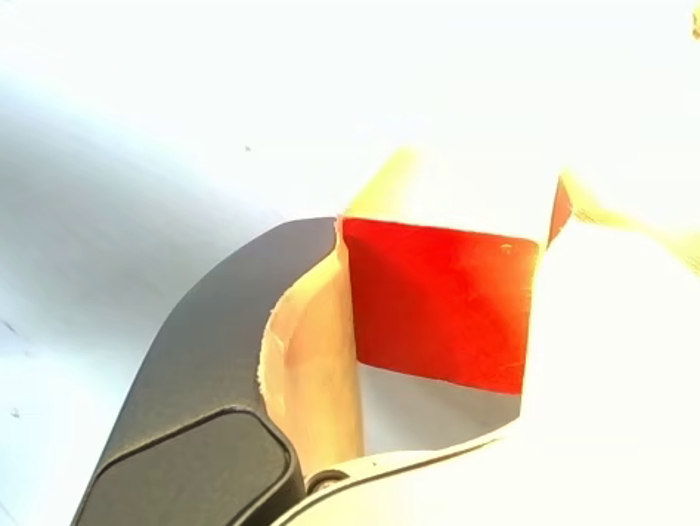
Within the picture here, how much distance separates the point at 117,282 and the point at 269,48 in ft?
0.386

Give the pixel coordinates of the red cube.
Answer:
(445,306)

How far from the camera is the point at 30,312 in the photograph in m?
0.255

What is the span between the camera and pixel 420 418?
0.647 ft

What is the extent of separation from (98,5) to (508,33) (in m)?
0.112

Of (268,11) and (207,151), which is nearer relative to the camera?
(268,11)

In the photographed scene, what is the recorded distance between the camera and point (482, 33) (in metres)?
0.127

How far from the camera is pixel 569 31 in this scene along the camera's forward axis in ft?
0.397

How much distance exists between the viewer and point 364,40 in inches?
5.44

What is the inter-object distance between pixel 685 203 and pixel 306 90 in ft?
0.309

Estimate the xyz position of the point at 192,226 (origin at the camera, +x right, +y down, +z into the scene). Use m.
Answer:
(-0.052, -0.012, 0.190)

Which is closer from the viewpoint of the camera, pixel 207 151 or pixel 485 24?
pixel 485 24

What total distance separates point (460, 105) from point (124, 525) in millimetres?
112

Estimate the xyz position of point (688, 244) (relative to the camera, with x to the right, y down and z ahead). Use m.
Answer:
(0.078, -0.004, 0.133)

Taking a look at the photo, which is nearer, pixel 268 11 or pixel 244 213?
pixel 268 11

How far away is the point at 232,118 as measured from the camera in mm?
163

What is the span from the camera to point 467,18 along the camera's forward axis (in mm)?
127

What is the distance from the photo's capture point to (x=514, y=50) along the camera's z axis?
0.127 metres
